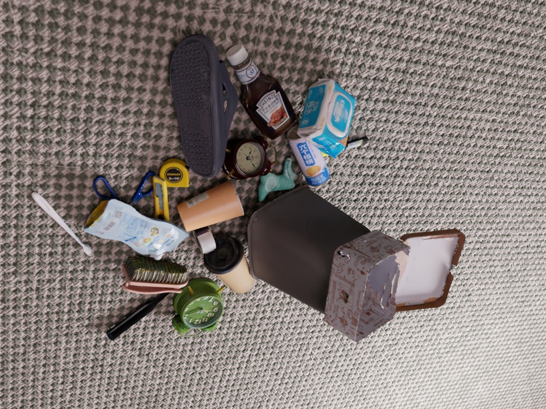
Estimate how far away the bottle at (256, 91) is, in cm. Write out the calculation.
Opposite edges: (231, 46), (283, 132)
True size across the line of sight ~ 19.0 cm
Size in pixels = sqrt((283 - 231)**2 + (132 - 46)**2) = 100 px
Focal length ~ 520 px
Distance from the camera = focal length * true size / size in pixels = 520 * 19.0 / 100 = 98.8 cm
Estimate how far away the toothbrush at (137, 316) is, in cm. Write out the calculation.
Opposite edges: (108, 337), (166, 293)
True size across the line of sight ~ 16.7 cm
Size in pixels = sqrt((166 - 108)**2 + (337 - 293)**2) = 73 px
Distance from the camera = focal length * true size / size in pixels = 520 * 16.7 / 73 = 119.0 cm
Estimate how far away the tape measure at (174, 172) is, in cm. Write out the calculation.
Opposite edges: (158, 173), (189, 173)
True size across the line of sight ~ 5.9 cm
Size in pixels = 189 - 158 = 31 px
Distance from the camera = focal length * true size / size in pixels = 520 * 5.9 / 31 = 99.0 cm
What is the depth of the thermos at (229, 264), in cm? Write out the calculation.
Opposite edges: (205, 253), (249, 290)
True size across the line of sight ~ 12.9 cm
Size in pixels = sqrt((249 - 205)**2 + (290 - 253)**2) = 57 px
Distance from the camera = focal length * true size / size in pixels = 520 * 12.9 / 57 = 117.7 cm
